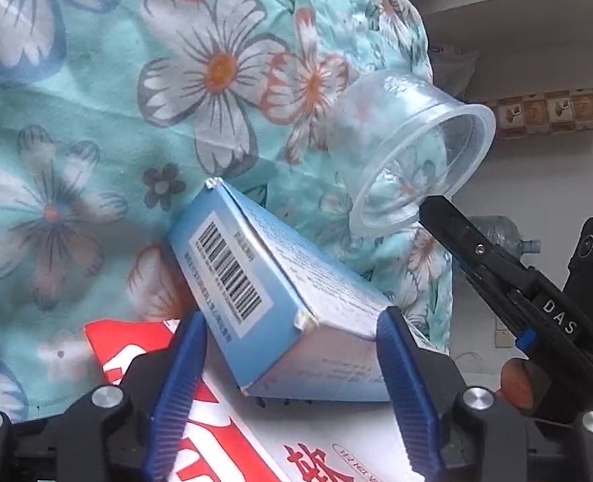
How far away from the viewer does the surface at column 571, row 181 sit in cm? Digits only.
147

For this image, determine the depth of the surface at column 440, row 409. Use cm. Digits only.
8

Tell me: the surface at column 157, row 231 or the surface at column 500, row 26, which is nearer the camera?
surface at column 157, row 231

how far away is the surface at column 393, row 27 from the camera in this shot
Use cm. Digits only.
30

What is the distance between the camera and the surface at column 521, row 57 in cm? Digits only.
150

How far is the surface at column 521, row 154 from where the picture was taken in cm? Digits only.
161

